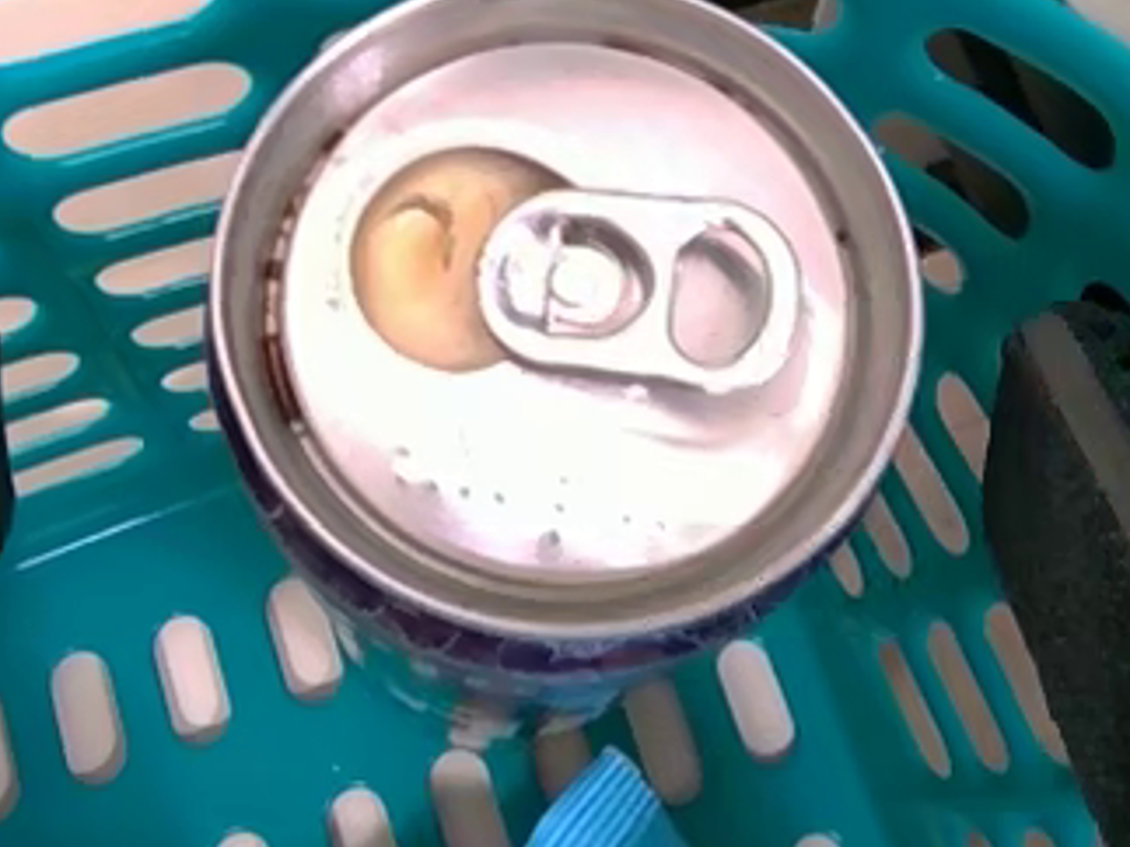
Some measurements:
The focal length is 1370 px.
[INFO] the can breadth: 56 mm.
